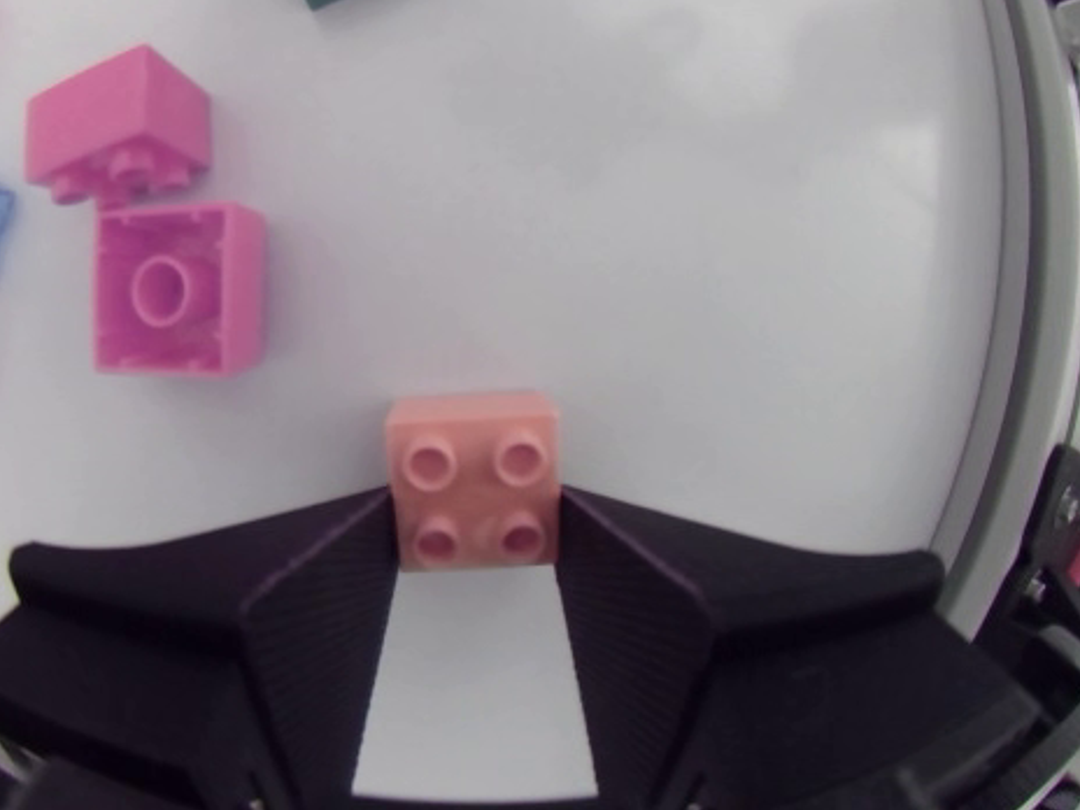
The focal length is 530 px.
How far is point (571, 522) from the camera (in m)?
0.085
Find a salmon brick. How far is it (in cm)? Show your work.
Pixel: (478, 452)
Edges: (388, 484), (556, 477)
Size in the image = sqrt((556 - 388)^2 + (484 - 477)^2) = 168 px
Actual size: about 2.9 cm
Distance = focal length * actual size / size in the image = 530 * 2.9 / 168 = 9.1 cm
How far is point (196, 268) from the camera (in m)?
0.087
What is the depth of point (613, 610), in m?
0.065
